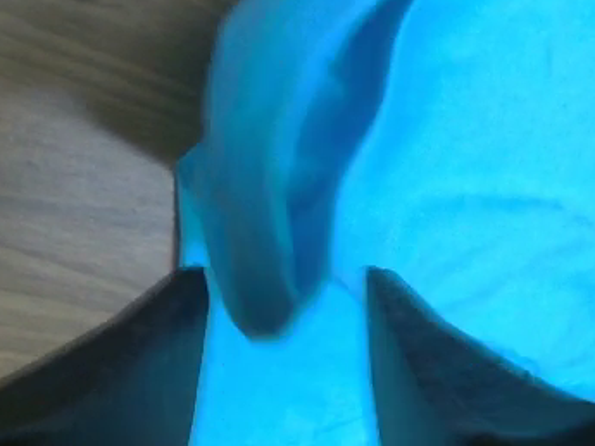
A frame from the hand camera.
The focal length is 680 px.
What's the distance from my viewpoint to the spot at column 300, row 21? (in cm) The spot at column 300, row 21 sits about 19.1cm away.
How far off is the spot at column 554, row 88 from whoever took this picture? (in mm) The depth is 295mm.
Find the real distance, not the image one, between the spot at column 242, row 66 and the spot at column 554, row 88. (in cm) I'd say 16.6cm.
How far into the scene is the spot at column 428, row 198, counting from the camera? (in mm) 280mm or so.
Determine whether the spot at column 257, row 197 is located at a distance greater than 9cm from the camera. Yep
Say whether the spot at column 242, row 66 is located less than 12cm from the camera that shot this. Nope
